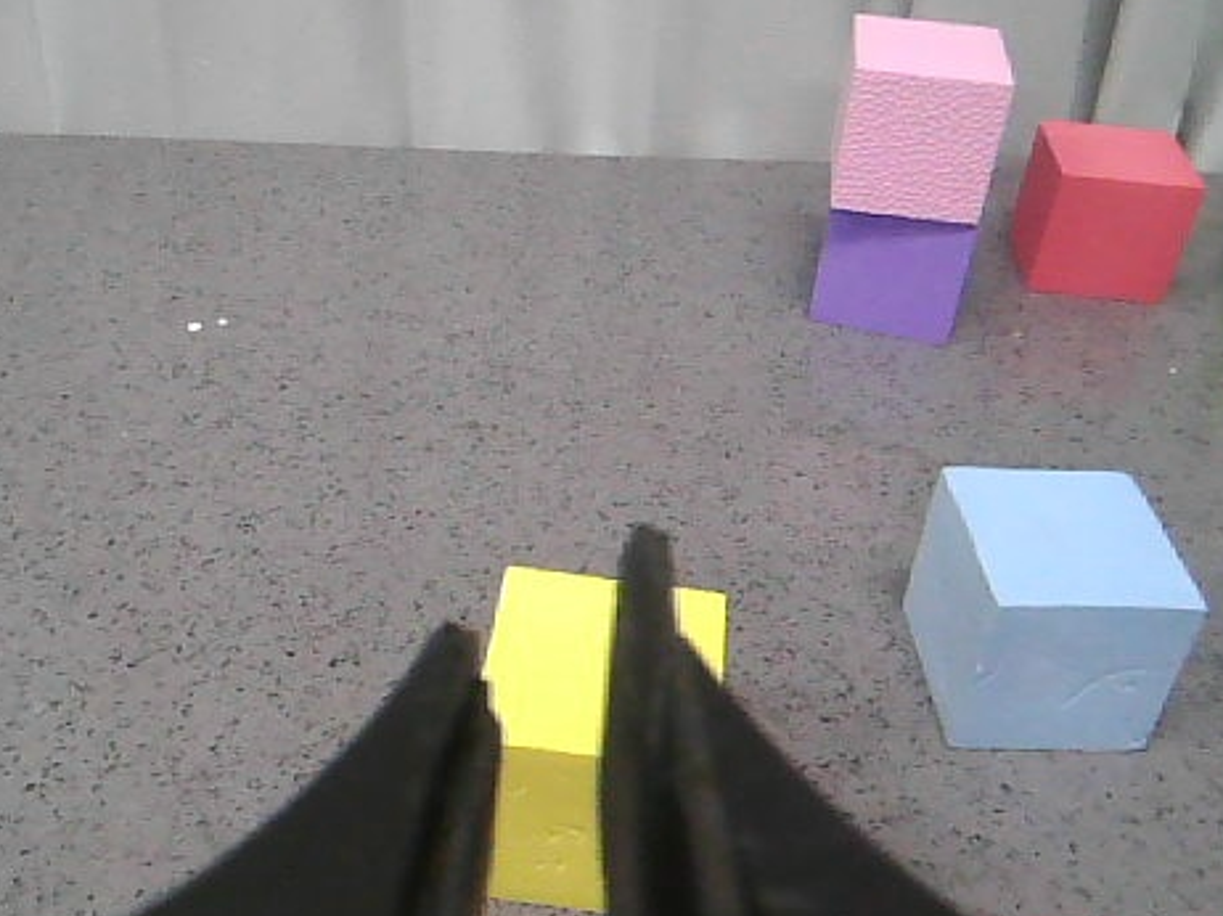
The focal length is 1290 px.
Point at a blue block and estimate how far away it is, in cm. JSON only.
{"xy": [1054, 604], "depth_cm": 35.2}
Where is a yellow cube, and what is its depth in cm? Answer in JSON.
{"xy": [549, 655], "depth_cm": 32.4}
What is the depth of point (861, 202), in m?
0.530
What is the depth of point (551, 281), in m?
0.592
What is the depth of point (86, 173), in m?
0.652
